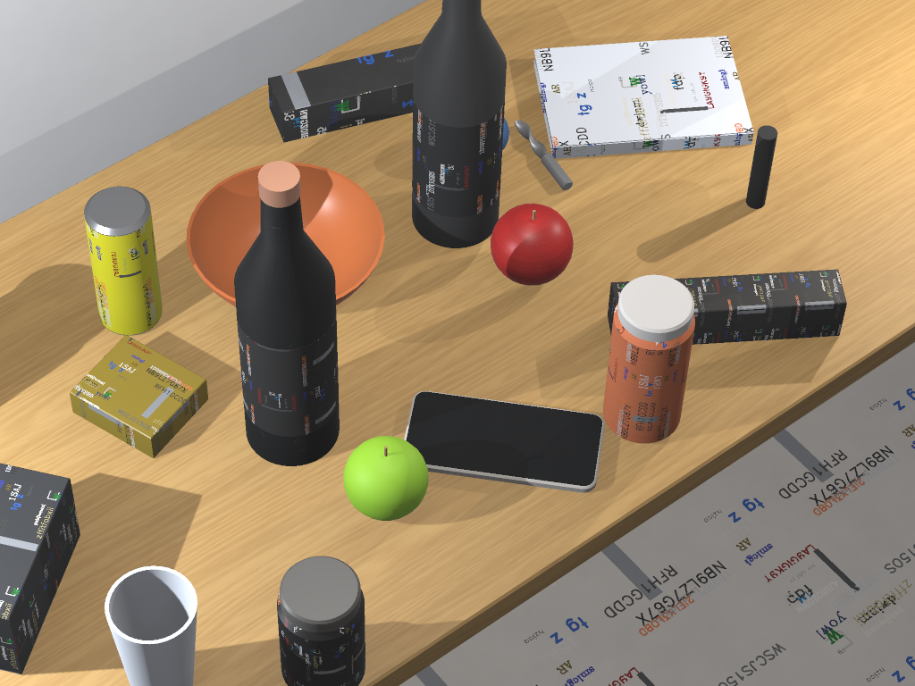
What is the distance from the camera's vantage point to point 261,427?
188.8cm

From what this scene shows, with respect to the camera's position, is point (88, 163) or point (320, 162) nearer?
point (320, 162)

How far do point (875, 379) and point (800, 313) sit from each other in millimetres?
892

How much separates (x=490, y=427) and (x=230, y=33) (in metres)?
0.68

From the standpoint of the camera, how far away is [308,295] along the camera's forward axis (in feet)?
5.81

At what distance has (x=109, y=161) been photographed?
2440mm

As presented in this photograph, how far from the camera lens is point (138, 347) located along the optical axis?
1955 millimetres

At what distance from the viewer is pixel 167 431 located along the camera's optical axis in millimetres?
1918

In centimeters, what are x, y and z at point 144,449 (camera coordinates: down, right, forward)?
(8.6, -25.1, 191.7)

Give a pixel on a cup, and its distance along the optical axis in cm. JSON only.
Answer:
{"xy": [153, 617], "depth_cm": 176.4}

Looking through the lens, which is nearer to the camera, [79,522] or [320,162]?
[79,522]

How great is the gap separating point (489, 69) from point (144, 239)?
1.012ft

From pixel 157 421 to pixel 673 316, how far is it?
0.42 meters

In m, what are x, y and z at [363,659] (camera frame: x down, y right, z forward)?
(0.235, -0.070, 1.772)

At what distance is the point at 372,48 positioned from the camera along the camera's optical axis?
2217mm

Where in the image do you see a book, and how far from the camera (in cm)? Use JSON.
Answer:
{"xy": [642, 97], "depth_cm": 216.3}

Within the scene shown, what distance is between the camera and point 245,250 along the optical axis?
2.05m

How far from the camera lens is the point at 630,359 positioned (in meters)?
1.86

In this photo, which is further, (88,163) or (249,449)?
(88,163)
